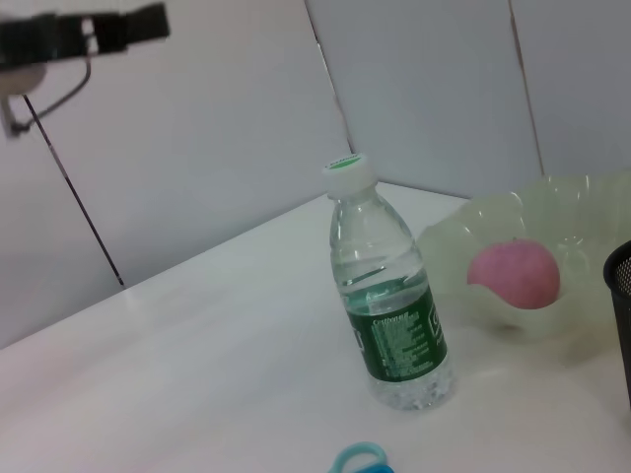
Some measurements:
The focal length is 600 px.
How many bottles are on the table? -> There is one bottle on the table.
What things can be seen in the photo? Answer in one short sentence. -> There is a water bottle with a green label, a pale green bowl with a pink object in it, part of a black mesh container, and part of a blue object on a white table.
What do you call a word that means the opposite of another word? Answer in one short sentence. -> A word that means the opposite of another is called an antonym.
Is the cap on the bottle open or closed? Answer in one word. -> Closed
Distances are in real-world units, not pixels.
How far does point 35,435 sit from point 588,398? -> I'd say 18.7 inches.
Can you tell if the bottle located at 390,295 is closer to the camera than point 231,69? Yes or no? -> yes
